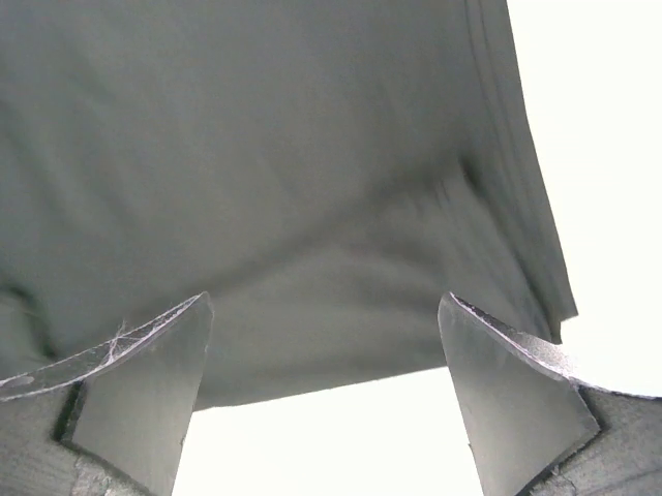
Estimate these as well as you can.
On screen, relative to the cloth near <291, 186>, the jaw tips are lower.
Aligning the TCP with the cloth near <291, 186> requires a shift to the left.
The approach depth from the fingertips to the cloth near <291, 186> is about 113 mm.
